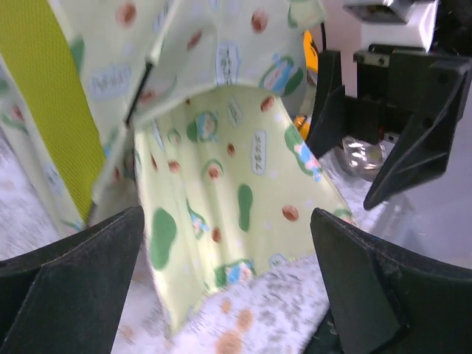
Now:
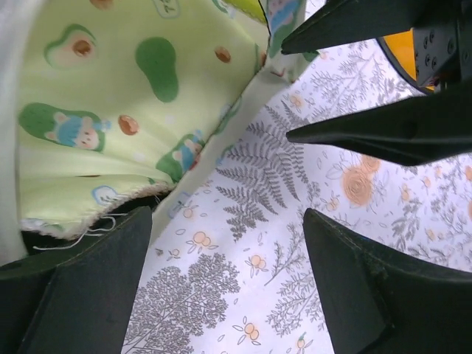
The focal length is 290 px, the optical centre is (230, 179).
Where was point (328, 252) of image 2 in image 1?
on the gripper
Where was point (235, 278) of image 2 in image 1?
hidden
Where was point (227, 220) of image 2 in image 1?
hidden
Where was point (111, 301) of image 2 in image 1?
on the gripper
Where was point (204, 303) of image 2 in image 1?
hidden
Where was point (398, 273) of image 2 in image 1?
on the gripper
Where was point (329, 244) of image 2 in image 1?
on the gripper
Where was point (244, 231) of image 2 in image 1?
hidden
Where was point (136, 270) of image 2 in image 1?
on the gripper
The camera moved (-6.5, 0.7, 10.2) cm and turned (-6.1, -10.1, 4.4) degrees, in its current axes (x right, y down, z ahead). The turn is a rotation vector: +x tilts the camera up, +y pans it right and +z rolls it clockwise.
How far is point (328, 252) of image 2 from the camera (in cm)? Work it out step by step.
Match in image 1: it moves with the camera, so can't triangulate
Depth ≈ 11.5 cm
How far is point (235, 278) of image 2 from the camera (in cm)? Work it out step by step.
Match in image 1: hidden, so can't triangulate
Depth ≈ 26.7 cm
